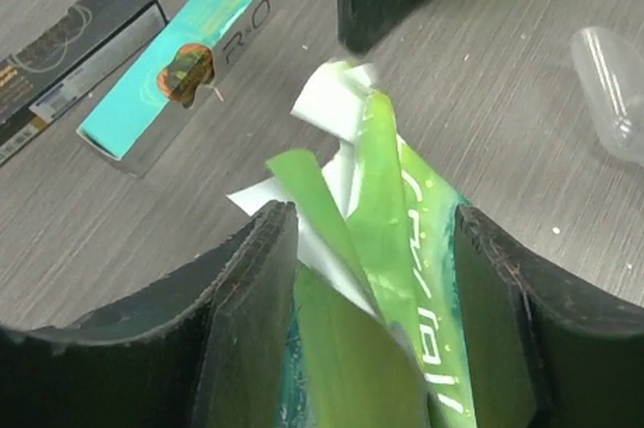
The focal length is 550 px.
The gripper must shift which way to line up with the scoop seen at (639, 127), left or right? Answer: Right
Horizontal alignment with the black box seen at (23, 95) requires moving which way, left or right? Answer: Left
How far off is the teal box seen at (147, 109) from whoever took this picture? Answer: 390 millimetres
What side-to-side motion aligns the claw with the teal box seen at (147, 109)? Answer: Left: 165 millimetres
